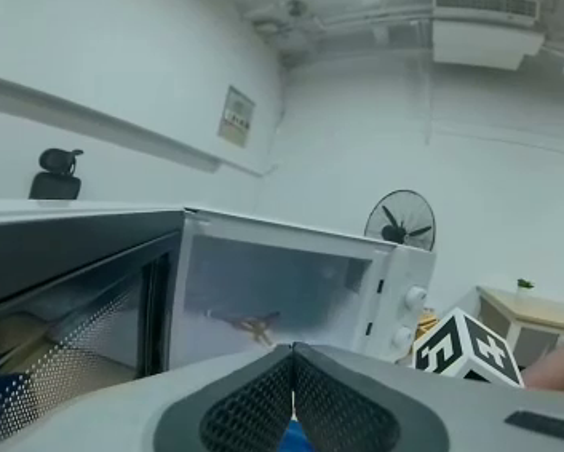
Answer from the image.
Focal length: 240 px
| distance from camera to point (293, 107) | 2.884 metres |
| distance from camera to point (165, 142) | 1.906 metres |
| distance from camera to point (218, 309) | 0.495 metres |
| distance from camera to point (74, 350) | 0.096 metres |
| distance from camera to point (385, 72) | 2.328 metres |
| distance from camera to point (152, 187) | 1.901 metres |
